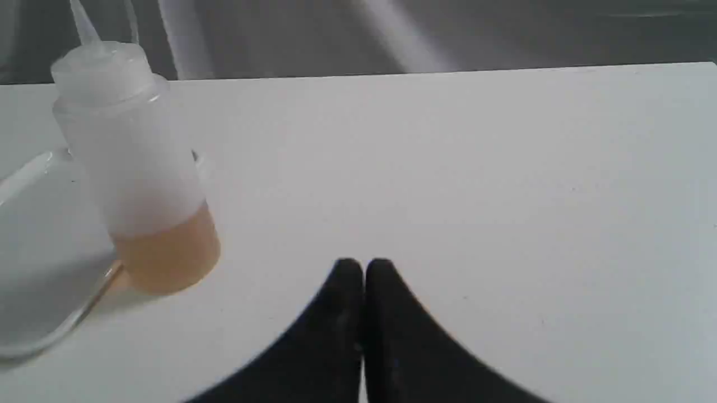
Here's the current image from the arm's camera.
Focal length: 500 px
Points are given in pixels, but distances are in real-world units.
line length the spot at (222,319) to the spot at (493,382) = 30.3 centimetres
greater camera distance (the spot at (212,97), the bottle) = the spot at (212,97)
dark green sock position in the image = not in view
